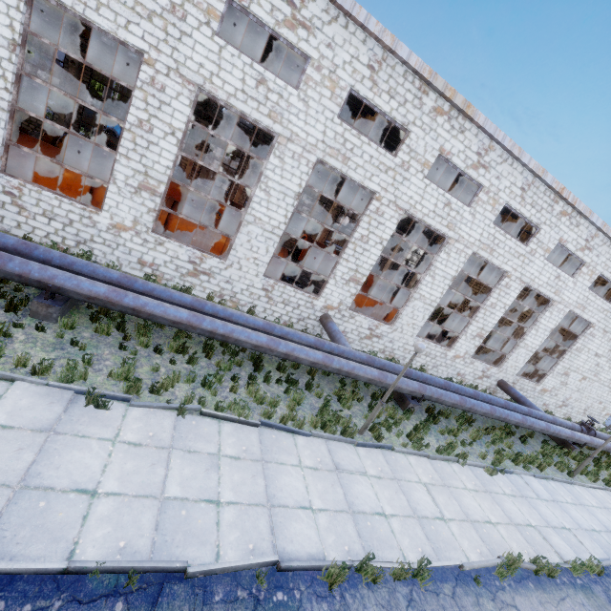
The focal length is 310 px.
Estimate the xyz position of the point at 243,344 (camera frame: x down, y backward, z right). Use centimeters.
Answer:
(115, -907, -183)

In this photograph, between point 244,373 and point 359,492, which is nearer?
point 359,492

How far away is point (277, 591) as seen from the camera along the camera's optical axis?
480 cm

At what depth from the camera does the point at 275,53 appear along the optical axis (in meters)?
16.2

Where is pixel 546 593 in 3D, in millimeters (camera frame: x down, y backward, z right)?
(6912, -7336, 5789)

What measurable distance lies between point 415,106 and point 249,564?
1435 cm

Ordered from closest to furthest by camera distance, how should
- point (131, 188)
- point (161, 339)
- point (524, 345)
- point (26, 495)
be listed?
point (26, 495)
point (161, 339)
point (131, 188)
point (524, 345)

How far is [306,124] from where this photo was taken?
1096cm

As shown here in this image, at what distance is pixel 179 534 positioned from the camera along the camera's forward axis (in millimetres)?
4863

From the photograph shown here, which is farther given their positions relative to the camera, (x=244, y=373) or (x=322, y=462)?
(x=244, y=373)

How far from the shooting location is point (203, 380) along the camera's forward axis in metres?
7.97

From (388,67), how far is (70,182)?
13.0m

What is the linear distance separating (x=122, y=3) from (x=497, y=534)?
1809 centimetres

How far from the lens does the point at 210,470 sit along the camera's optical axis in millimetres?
6059

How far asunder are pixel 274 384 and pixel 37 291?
7.08m

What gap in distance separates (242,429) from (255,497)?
170 cm

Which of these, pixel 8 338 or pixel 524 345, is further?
pixel 524 345

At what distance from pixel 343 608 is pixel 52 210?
525 inches

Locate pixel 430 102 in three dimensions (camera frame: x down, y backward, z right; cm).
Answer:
(-771, -1161, 473)

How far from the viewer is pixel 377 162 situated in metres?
12.1

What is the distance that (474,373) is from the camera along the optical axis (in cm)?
1895

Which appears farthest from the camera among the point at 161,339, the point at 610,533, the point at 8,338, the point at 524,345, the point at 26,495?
the point at 524,345

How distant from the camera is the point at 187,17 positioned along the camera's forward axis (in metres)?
9.03
